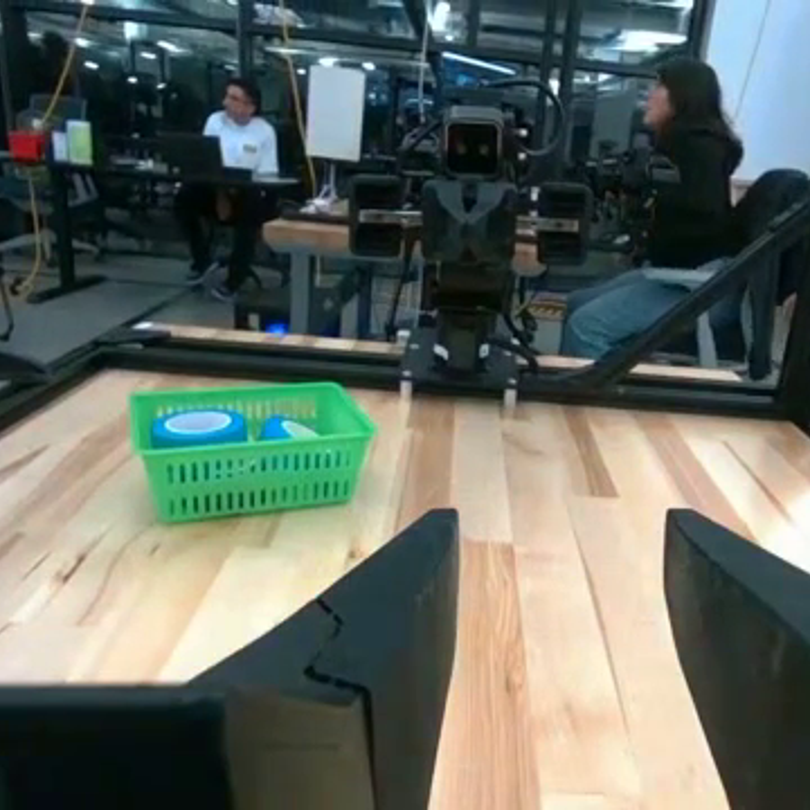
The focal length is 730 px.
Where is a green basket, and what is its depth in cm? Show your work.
Location: (257, 475)
Edge pixels: (143, 457), (368, 446)
Size in the image = sqrt((368 - 143)^2 + (457 - 446)^2) = 225 px
Actual size: about 13.9 cm
Distance from the camera = focal length * actual size / size in the image = 730 * 13.9 / 225 = 45.1 cm
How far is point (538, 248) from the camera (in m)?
0.587
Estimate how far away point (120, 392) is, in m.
0.678
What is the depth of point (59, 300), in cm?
421.2
